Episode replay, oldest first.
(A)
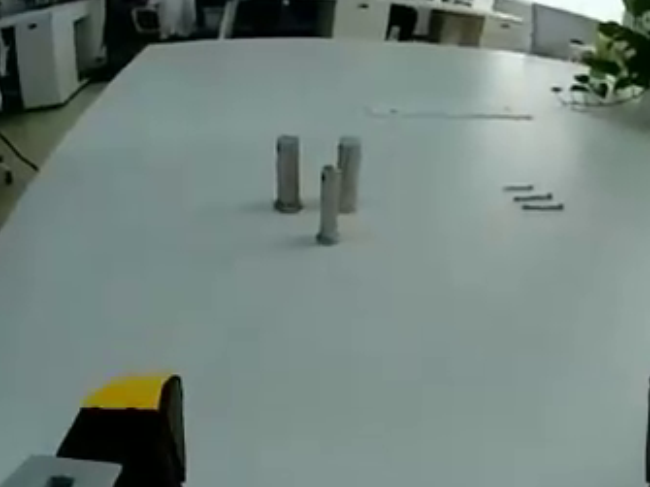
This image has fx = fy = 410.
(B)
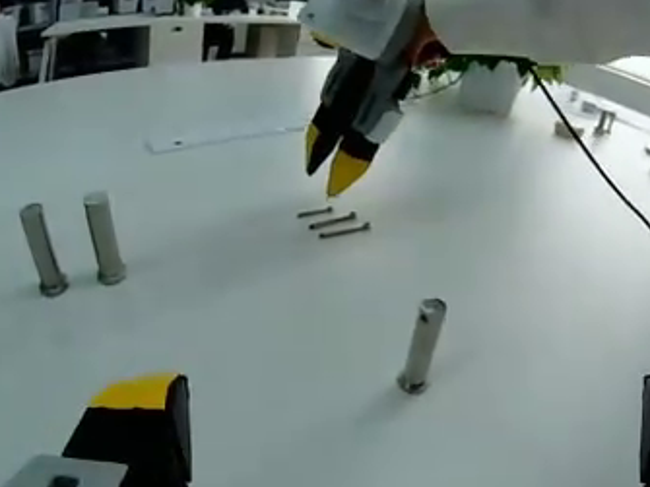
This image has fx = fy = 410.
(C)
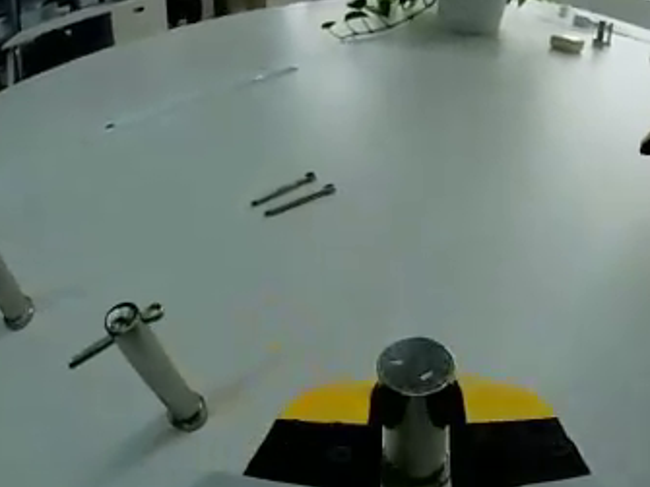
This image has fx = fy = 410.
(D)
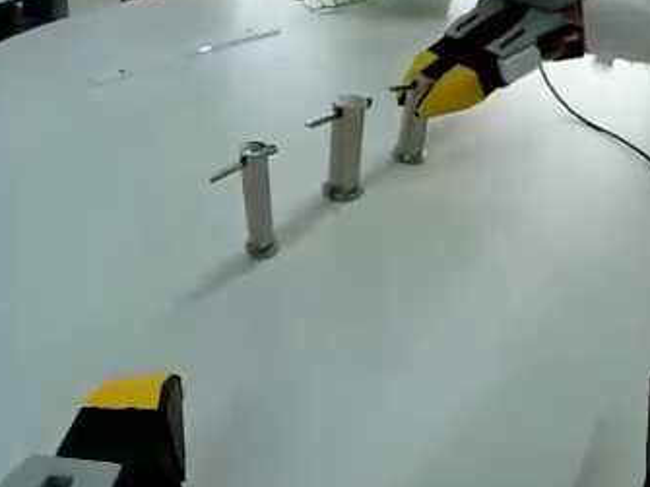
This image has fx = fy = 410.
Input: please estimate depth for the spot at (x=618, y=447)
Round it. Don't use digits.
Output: Fourteen centimetres
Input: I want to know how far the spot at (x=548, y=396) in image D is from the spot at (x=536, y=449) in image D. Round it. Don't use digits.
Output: Three centimetres
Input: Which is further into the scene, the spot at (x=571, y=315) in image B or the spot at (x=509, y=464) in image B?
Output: The spot at (x=571, y=315) in image B
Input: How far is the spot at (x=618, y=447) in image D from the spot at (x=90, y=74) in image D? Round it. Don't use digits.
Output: Sixty-one centimetres
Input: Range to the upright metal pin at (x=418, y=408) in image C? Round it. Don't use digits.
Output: Ten centimetres
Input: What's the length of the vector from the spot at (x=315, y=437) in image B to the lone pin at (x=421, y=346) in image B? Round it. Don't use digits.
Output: Eight centimetres
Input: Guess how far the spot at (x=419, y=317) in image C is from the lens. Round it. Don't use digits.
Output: Nineteen centimetres
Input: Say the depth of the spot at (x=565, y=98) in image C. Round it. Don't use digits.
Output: Forty-two centimetres
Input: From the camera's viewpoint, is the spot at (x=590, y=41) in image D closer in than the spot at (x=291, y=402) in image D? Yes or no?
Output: No
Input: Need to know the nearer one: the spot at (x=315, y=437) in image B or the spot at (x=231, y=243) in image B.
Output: The spot at (x=315, y=437) in image B
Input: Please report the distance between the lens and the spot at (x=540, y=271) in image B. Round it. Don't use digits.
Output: Thirty-four centimetres
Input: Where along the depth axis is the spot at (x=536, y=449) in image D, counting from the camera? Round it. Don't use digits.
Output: Fourteen centimetres
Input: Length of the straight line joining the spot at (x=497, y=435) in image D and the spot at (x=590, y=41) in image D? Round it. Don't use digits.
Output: Thirty centimetres
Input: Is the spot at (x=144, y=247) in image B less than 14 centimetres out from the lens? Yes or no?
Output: No
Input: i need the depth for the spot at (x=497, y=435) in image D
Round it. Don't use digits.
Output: Fifteen centimetres
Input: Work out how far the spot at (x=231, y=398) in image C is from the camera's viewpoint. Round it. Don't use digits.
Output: Seventeen centimetres
